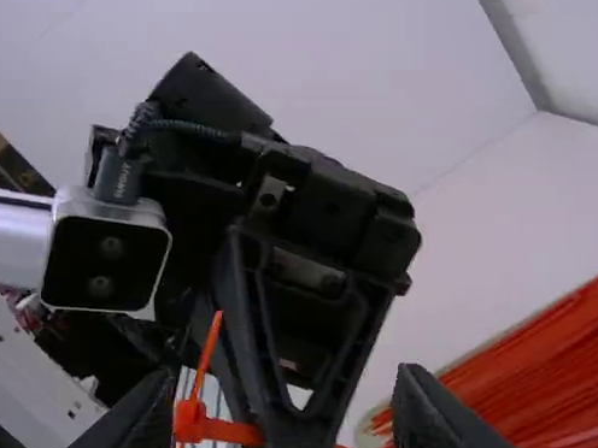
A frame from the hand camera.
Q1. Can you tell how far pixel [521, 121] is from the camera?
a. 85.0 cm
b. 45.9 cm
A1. a. 85.0 cm

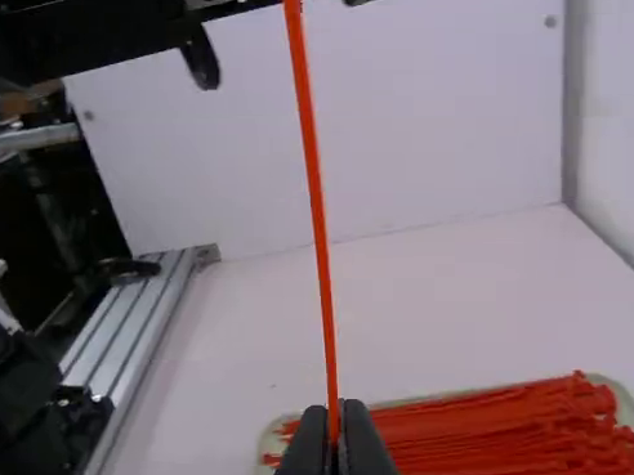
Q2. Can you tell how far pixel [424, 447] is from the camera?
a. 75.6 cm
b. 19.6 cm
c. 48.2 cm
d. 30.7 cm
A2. c. 48.2 cm

